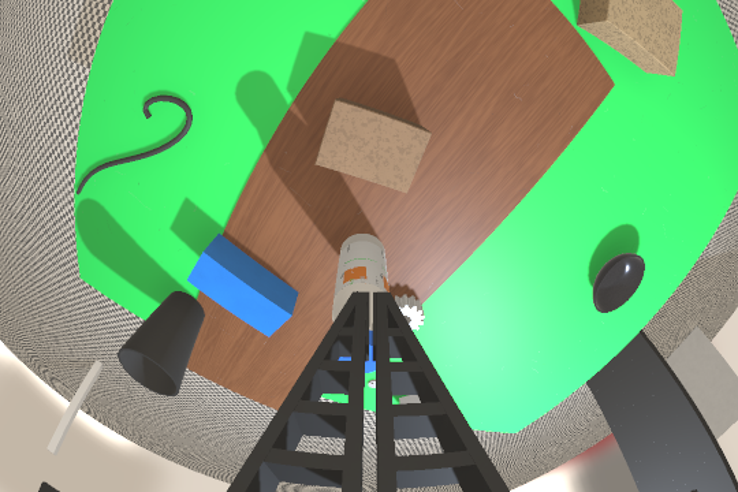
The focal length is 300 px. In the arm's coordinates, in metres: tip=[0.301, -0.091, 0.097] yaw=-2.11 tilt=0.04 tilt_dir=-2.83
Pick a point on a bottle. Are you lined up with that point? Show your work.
Bottle: at (361, 276)
Going straight down, the gripper lands at: (368, 178)
Gap right in the picture: about -0.004 m
Gap up in the picture: about -0.067 m
Picture right, in the arm's axes = (cos(yaw), sin(yaw)) = (cos(-2.11), sin(-2.11)) = (-0.513, -0.858)
Picture up, in the arm's axes = (-sin(yaw), cos(yaw)) = (0.858, -0.513)
Move = gap right * picture right + gap up * picture up = -0.004 * (-0.513, -0.858) + (-0.067) * (0.858, -0.513) = (-0.055, 0.038) m
New position = tip + move = (0.301, -0.091) + (-0.055, 0.038) = (0.246, -0.053) m
Distance to move = sqrt((-0.055)^2 + 0.038^2) = 0.067 m
Lined up (within 0.02 m)? 0.067 >= 0.02, so no
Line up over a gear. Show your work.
Gear: at (412, 310)
Going straight down, the gripper lands at: (368, 178)
Gap right in the picture: about 0.047 m
Gap up in the picture: about -0.148 m
Picture right, in the arm's axes = (cos(yaw), sin(yaw)) = (cos(-2.11), sin(-2.11)) = (-0.513, -0.858)
Picture up, in the arm's axes = (-sin(yaw), cos(yaw)) = (0.858, -0.513)
Move = gap right * picture right + gap up * picture up = 0.047 * (-0.513, -0.858) + (-0.148) * (0.858, -0.513) = (-0.151, 0.036) m
New position = tip + move = (0.301, -0.091) + (-0.151, 0.036) = (0.150, -0.055) m
Distance to move = sqrt((-0.151)^2 + 0.036^2) = 0.155 m
Lined up before the move (within 0.02 m)? 0.155 >= 0.02, so no
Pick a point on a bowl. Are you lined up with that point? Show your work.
Bowl: at (618, 282)
Going straight down, the gripper lands at: (368, 178)
Gap right in the picture: about 0.350 m
Gap up in the picture: about -0.133 m
Picture right, in the arm's axes = (cos(yaw), sin(yaw)) = (cos(-2.11), sin(-2.11)) = (-0.513, -0.858)
Picture up, in the arm's axes = (-sin(yaw), cos(yaw)) = (0.858, -0.513)
Move = gap right * picture right + gap up * picture up = 0.350 * (-0.513, -0.858) + (-0.133) * (0.858, -0.513) = (-0.294, -0.232) m
New position = tip + move = (0.301, -0.091) + (-0.294, -0.232) = (0.007, -0.323) m
Distance to move = sqrt((-0.294)^2 + (-0.232)^2) = 0.375 m
Lined up (within 0.02 m)? 0.375 >= 0.02, so no
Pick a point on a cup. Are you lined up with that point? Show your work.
Cup: at (164, 345)
Going straight down, the gripper lands at: (368, 178)
Gap right in the picture: about -0.205 m
Gap up in the picture: about -0.148 m
Picture right, in the arm's axes = (cos(yaw), sin(yaw)) = (cos(-2.11), sin(-2.11)) = (-0.513, -0.858)
Picture up, in the arm's axes = (-sin(yaw), cos(yaw)) = (0.858, -0.513)
Move = gap right * picture right + gap up * picture up = -0.205 * (-0.513, -0.858) + (-0.148) * (0.858, -0.513) = (-0.022, 0.252) m
New position = tip + move = (0.301, -0.091) + (-0.022, 0.252) = (0.279, 0.161) m
Distance to move = sqrt((-0.022)^2 + 0.252^2) = 0.253 m
Lined up (within 0.02 m)? 0.253 >= 0.02, so no
